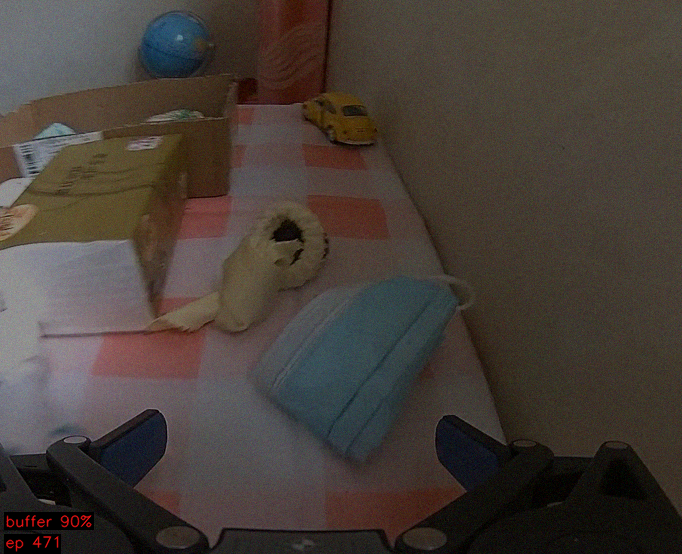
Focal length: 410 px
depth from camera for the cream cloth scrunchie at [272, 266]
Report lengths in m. I'd say 0.194 meters.
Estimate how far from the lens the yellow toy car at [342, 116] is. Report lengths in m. It's about 0.402 meters away.
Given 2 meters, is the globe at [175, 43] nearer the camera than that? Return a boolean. true
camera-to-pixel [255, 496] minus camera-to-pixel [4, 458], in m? Pixel [255, 496] is 0.079 meters farther back.
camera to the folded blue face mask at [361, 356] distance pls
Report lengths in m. 0.162 meters, roughly.
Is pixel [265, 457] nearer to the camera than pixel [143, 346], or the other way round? Pixel [265, 457] is closer to the camera.
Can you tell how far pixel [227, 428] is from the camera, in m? The camera is 0.162 meters from pixel [227, 428].
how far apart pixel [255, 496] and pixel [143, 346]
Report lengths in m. roughly 0.097 meters
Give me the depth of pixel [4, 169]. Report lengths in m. It's roughly 0.243 meters from the lens.
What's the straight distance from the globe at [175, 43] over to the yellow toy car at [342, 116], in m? That's roughly 0.806 meters.
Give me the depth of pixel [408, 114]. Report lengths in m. Depth: 0.350 meters.
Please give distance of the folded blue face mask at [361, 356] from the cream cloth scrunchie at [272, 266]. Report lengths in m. Around 0.062 meters.
